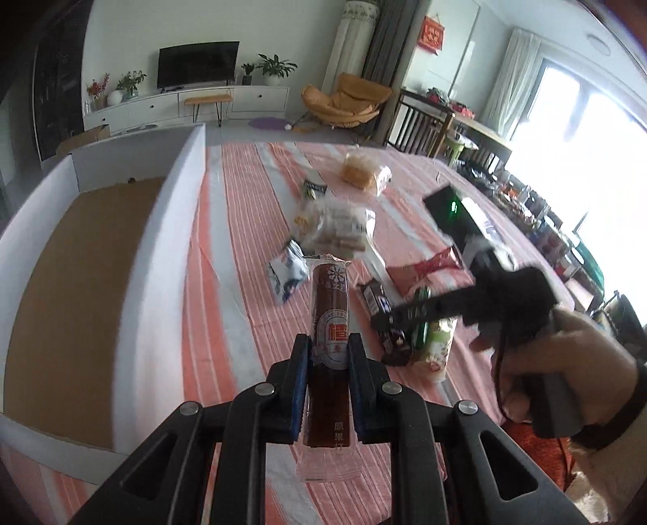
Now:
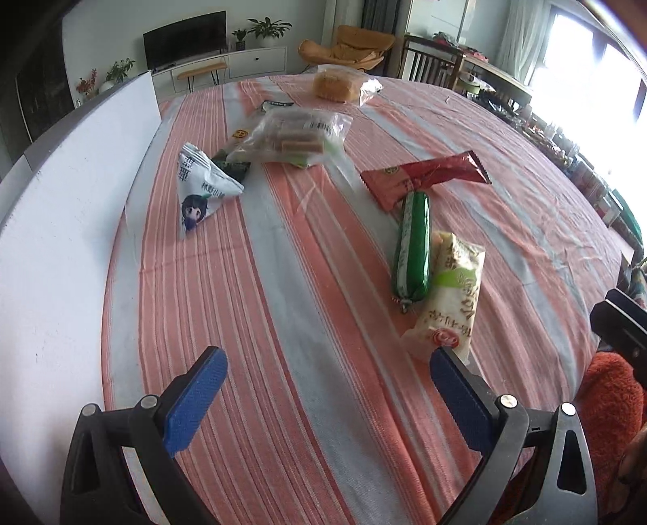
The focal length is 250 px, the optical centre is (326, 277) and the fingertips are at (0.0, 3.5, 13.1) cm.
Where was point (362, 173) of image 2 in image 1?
[387, 268]
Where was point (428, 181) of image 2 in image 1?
[426, 274]
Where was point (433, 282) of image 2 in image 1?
[428, 339]
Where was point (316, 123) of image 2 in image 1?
[359, 226]
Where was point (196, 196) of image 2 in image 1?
[296, 280]
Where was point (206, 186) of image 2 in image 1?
[301, 273]
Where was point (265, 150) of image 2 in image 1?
[329, 246]
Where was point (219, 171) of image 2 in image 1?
[305, 260]
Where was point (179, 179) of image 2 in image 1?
[285, 265]
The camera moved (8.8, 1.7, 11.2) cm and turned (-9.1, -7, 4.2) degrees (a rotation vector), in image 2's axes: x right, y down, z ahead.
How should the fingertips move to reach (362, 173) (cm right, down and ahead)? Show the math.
In image 1: (387, 268)
Lens distortion: small
Without the rotation = (387, 268) rotated by (9.1, 7, -4.2) degrees = (420, 221)
Disparity in x = 420 - 362 = 58 px
Pixels from centre = 420 - 326 = 94 px
Depth = (focal length · move right - pixels from centre · move ahead) / disparity = (250 · 8.8 - 94 · 11.2) / 58 = (2200 - 1052.8) / 58 = 1147.2 / 58 = 19.8 cm
Right of the camera ≈ 3.1 cm
Down from the camera ≈ -8.9 cm
From the fingertips = (right, down, depth) - fingertips = (3.1, -8.9, 19.8) - (0.0, 3.5, 13.1) = (3.1, -12.4, 6.7) cm
Between the fingers? no
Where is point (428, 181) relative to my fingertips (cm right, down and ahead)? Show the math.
In image 1: (426, 274)
Lens distortion: too large to triangulate
Depth by eye ≈ 18.4 cm
Right of the camera ≈ 8.4 cm
Down from the camera ≈ -7.9 cm
From the fingertips = (right, down, depth) - fingertips = (8.4, -7.9, 18.4) - (0.0, 3.5, 13.1) = (8.4, -11.4, 5.3) cm
Between the fingers? no
